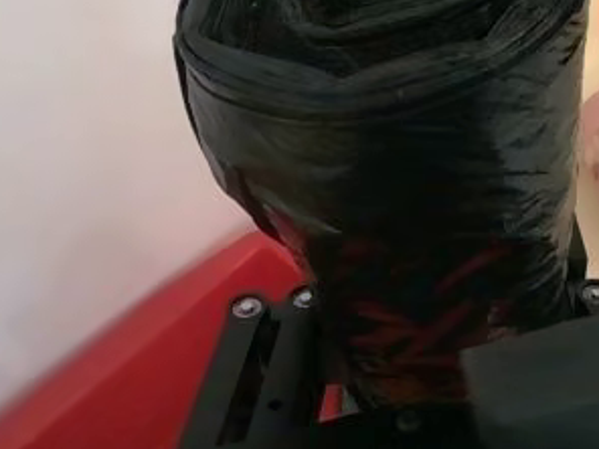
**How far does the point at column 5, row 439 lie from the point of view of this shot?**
Close to 29.3 centimeters.

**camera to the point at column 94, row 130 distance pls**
Depth: 26.6 centimeters.

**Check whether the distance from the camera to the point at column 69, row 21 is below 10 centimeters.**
No

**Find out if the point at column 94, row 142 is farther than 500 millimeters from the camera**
No

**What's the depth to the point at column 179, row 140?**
Roughly 29.4 centimeters from the viewpoint.

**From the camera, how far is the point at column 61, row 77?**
The point at column 61, row 77 sits about 24.7 centimeters away.

